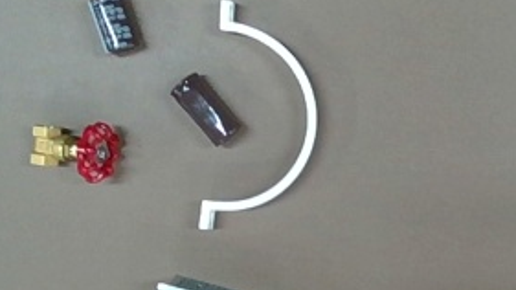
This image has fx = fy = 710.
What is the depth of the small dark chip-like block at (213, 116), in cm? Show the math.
Real size ≈ 6.5 cm
Opposite edges: (182, 79), (232, 138)
Size in pixels = √((232 - 182)² + (138 - 79)²) = 77 px
Distance from the camera = focal length · real size / size in pixels = 710 · 6.5 / 77 = 59.9 cm
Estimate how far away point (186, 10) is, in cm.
62.0
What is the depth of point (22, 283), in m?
0.649
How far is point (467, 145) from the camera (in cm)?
63.6
